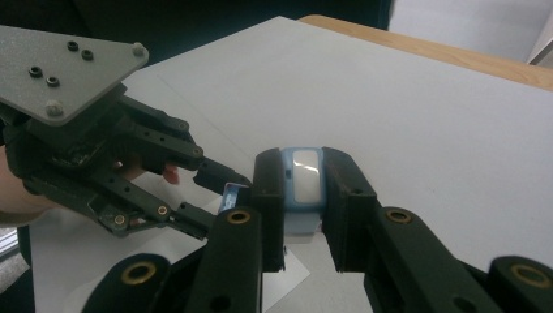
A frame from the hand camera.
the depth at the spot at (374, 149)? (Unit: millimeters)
approximately 275 millimeters

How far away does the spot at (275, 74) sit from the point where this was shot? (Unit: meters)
approximately 0.413 meters

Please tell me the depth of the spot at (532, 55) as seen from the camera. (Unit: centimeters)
approximately 135.3 centimeters

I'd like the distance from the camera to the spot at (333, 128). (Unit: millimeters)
approximately 307 millimeters

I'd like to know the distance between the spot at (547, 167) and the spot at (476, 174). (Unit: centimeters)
approximately 5.5 centimeters

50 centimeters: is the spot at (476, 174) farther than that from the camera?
no

